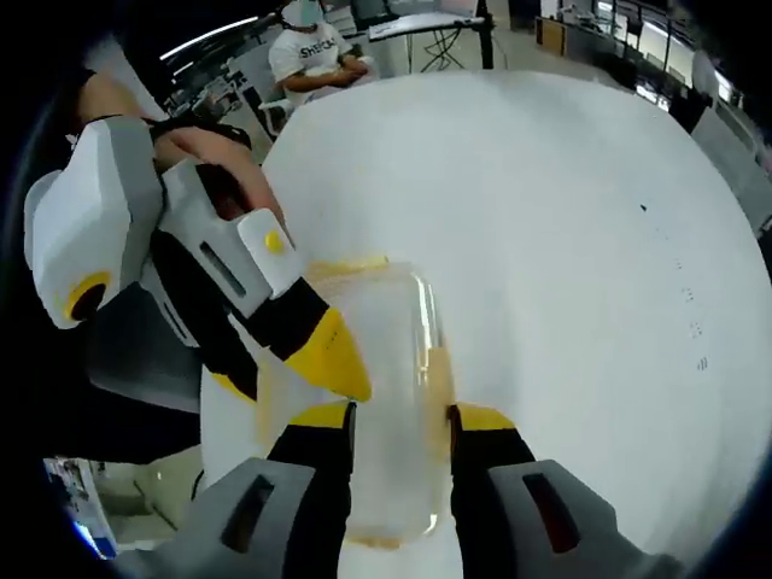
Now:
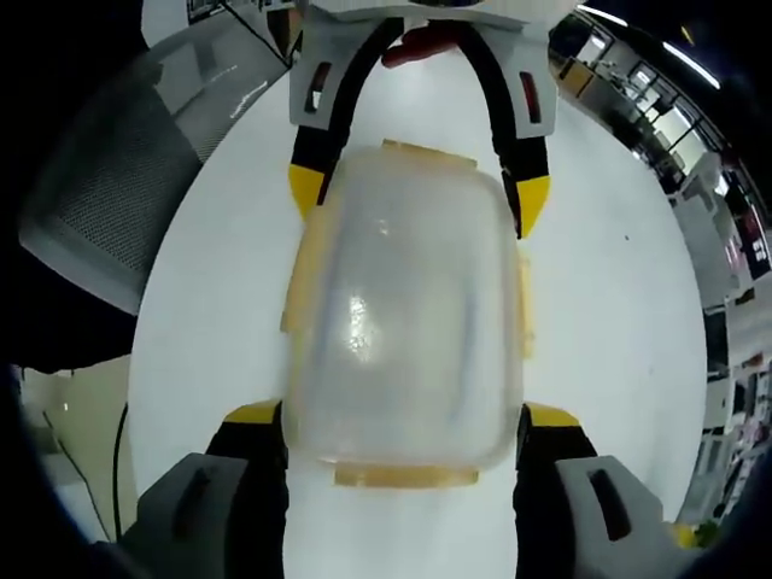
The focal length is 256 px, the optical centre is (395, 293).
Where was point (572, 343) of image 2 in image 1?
[576, 381]
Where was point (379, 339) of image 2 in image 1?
hidden
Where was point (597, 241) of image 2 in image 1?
[605, 234]
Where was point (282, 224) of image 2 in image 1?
hidden
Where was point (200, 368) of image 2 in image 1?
[245, 449]
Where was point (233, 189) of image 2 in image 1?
hidden
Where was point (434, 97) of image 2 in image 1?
[388, 144]
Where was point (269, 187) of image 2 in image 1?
hidden
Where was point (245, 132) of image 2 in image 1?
hidden
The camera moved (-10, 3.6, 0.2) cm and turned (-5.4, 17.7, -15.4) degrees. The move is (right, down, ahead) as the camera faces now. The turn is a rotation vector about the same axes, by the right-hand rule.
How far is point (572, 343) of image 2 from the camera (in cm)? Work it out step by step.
In image 1: (576, 381)
Lens distortion: too large to triangulate
Estimated depth ≈ 20.0 cm
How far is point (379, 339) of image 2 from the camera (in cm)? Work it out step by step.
In image 1: hidden, so can't triangulate
Estimated depth ≈ 14.3 cm
